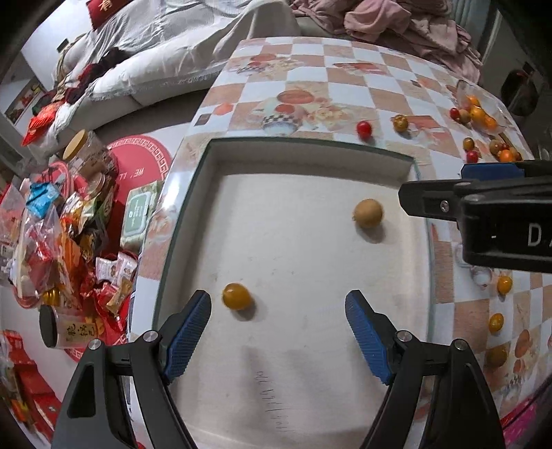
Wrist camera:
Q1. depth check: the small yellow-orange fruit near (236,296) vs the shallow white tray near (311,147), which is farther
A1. The more distant is the shallow white tray.

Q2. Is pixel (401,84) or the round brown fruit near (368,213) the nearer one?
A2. Closer: the round brown fruit near (368,213)

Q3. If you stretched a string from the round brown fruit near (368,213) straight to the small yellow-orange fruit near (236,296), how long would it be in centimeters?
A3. It comes to 12.3 cm.

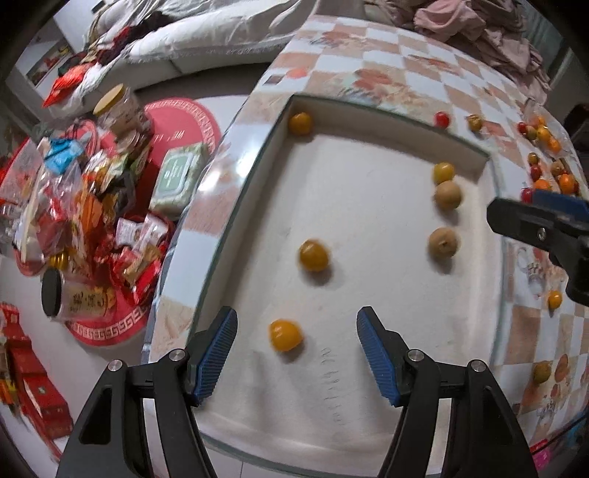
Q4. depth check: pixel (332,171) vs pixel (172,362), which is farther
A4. The more distant is pixel (332,171).

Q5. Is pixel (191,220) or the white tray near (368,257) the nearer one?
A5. Closer: the white tray near (368,257)

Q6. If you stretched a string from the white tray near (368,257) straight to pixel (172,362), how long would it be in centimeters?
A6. It comes to 14.2 cm.

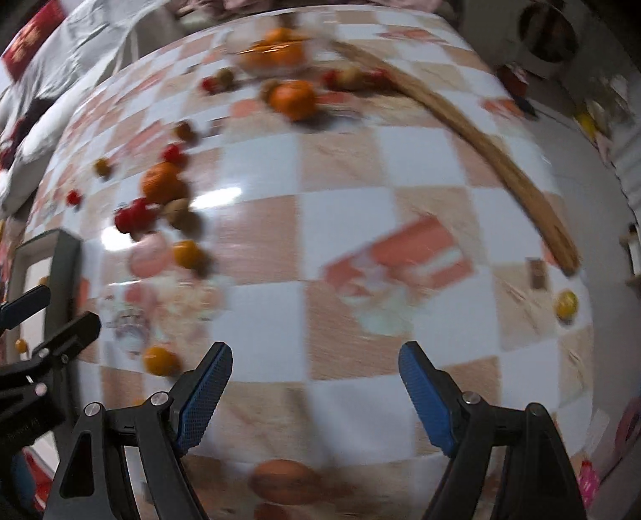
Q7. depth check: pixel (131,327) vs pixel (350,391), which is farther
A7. The more distant is pixel (131,327).

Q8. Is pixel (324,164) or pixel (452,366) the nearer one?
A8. Closer: pixel (452,366)

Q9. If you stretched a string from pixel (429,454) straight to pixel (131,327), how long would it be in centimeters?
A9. It comes to 24.5 cm.

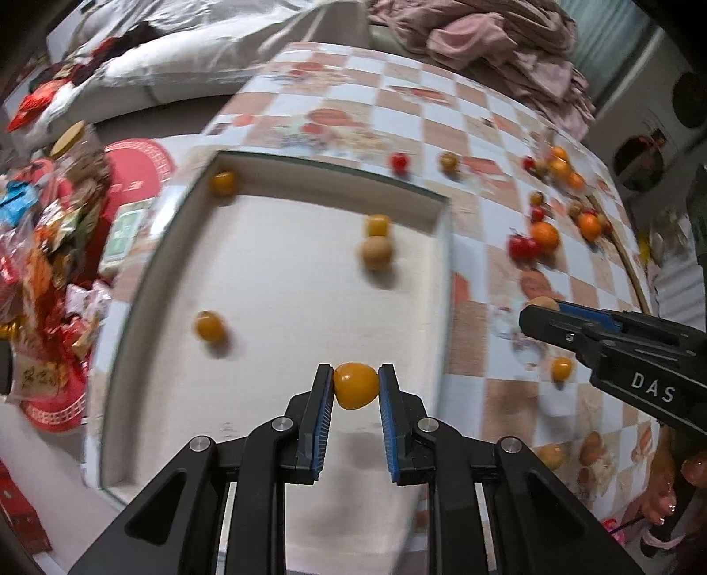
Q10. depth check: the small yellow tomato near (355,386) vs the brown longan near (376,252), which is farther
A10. The more distant is the brown longan.

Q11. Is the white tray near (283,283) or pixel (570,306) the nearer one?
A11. Closer: pixel (570,306)

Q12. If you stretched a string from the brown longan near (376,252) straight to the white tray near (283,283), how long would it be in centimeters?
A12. It comes to 7.1 cm.

